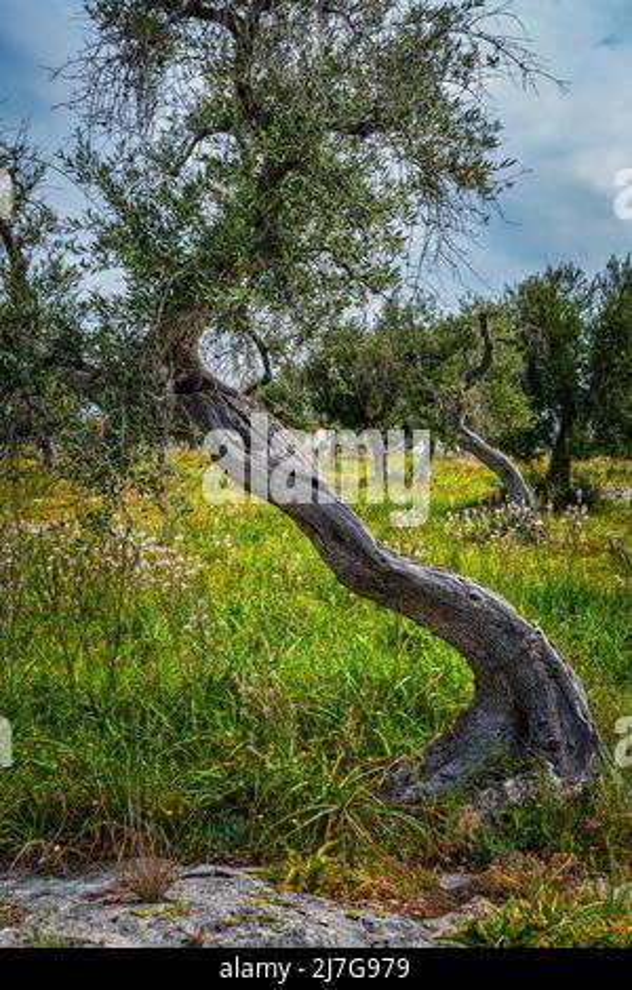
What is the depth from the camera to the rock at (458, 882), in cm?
668.0
